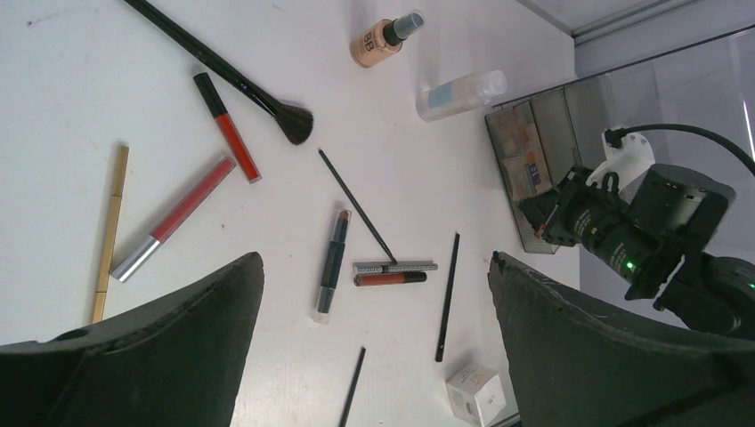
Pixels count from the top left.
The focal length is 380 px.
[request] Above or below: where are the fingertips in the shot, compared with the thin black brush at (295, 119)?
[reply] The fingertips appear below the thin black brush at (295, 119) in the shot.
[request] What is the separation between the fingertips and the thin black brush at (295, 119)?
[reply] Around 269 mm, I'd say.
